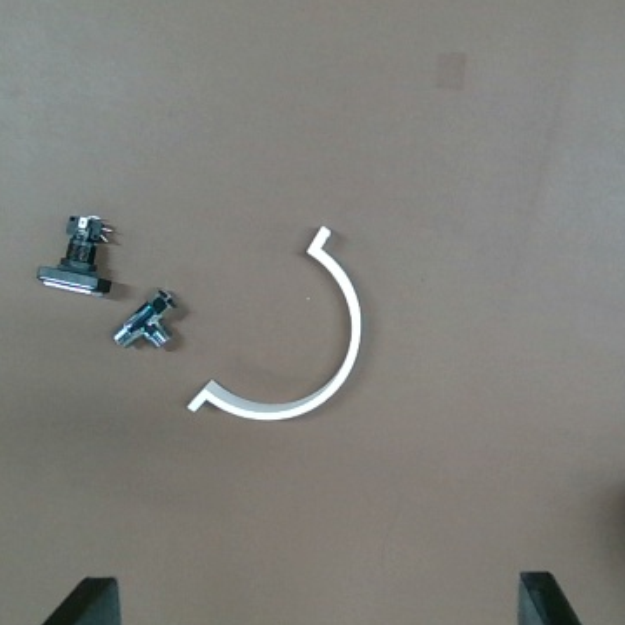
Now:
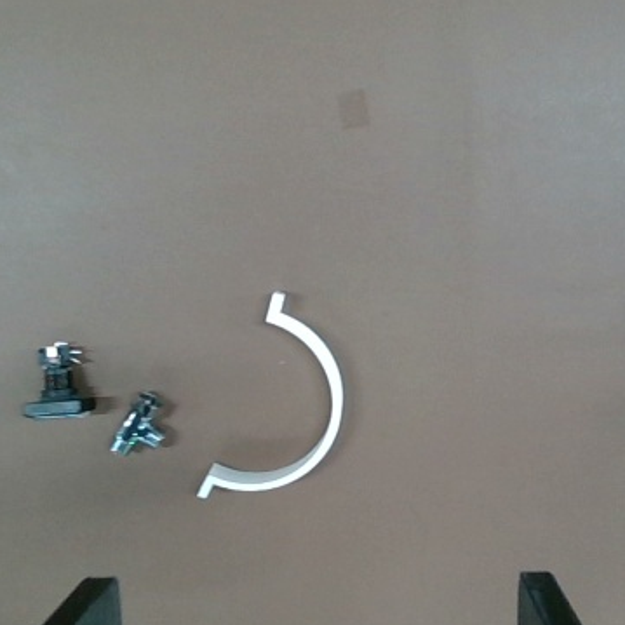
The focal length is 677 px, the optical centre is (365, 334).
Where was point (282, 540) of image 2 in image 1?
[257, 475]
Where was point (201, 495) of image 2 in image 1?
[190, 407]
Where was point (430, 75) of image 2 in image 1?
[534, 59]
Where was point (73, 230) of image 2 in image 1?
[140, 108]
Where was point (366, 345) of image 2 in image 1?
[395, 305]
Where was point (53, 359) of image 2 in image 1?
[81, 230]
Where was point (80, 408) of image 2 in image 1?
[96, 286]
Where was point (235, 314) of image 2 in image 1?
[276, 237]
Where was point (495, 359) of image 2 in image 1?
[516, 354]
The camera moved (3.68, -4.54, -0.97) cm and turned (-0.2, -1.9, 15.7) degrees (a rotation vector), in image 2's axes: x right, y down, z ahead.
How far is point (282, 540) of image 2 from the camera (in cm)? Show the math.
In image 1: (257, 475)
Lens distortion: small
With the camera's turn undone = (257, 475) rotated by (0.2, 1.9, -15.7) degrees = (321, 493)
Disparity in y = 493 - 540 = -47 px
Pixels from centre = 493 - 334 = 159 px
Depth = (focal length * move down - pixels from centre * move ahead) / disparity = (677 * (-4.54) - 159 * (-0.97)) / (-47) = (-3073.58 - (-154.23)) / (-47) = -2919.35 / (-47) = 62.1 cm
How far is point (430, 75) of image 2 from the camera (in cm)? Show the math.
In image 1: (534, 59)
Lens distortion: small
With the camera's turn undone = (534, 59) rotated by (0.2, 1.9, -15.7) degrees = (476, 15)
Disparity in y = 15 - 75 = -60 px
Pixels from centre = 15 - 334 = -319 px
Depth = (focal length * move down - pixels from centre * move ahead) / disparity = (677 * (-4.54) - (-319) * (-0.97)) / (-60) = (-3073.58 - 309.43) / (-60) = -3383.01 / (-60) = 56.4 cm
